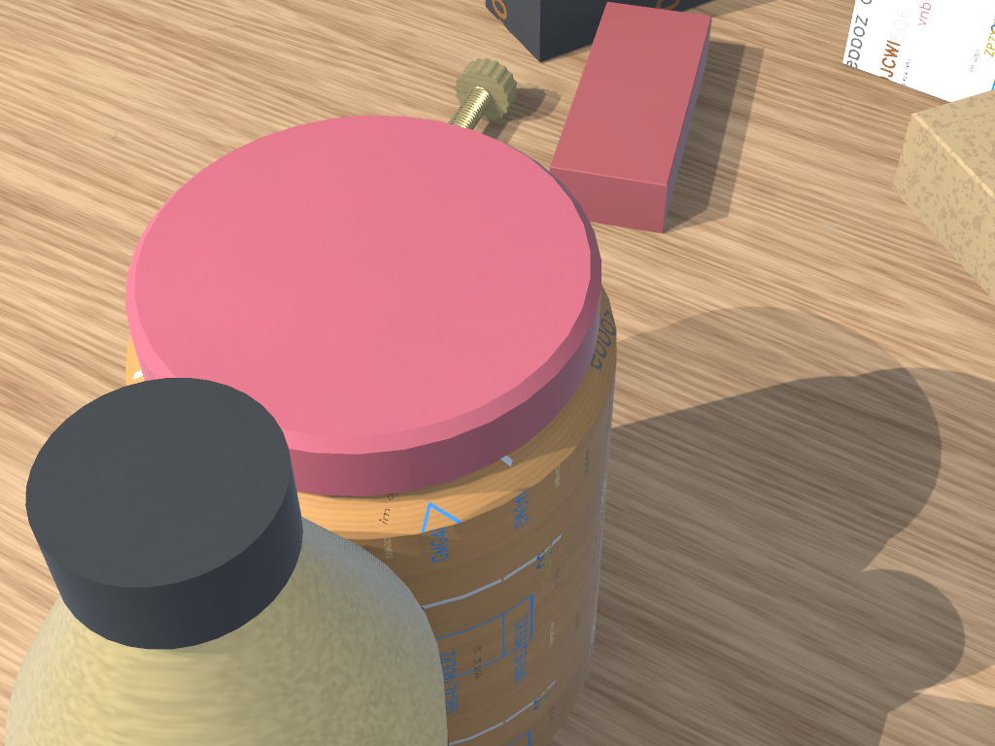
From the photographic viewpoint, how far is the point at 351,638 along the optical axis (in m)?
0.19

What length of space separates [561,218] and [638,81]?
210mm

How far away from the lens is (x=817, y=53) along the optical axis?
1.618ft

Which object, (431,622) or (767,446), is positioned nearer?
(431,622)

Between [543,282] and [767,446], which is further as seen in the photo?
[767,446]

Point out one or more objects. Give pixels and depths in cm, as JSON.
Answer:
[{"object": "jar", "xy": [413, 378], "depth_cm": 23.1}]

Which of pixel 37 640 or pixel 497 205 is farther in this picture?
pixel 497 205

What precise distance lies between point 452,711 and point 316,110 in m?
0.25

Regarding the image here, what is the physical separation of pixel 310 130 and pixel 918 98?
27.3 cm

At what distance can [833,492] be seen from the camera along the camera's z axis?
371 mm

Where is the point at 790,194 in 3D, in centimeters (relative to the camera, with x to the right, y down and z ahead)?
(9.1, -5.5, 44.6)

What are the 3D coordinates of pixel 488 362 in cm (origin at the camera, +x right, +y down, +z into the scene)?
(-0.1, -0.2, 23.3)

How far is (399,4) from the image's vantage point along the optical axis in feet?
1.69

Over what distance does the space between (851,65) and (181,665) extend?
1.245 ft

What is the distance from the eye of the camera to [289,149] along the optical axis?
26.9 centimetres

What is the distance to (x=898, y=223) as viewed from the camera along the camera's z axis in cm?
43.7

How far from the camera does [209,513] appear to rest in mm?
161

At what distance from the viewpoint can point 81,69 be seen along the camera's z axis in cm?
49.1
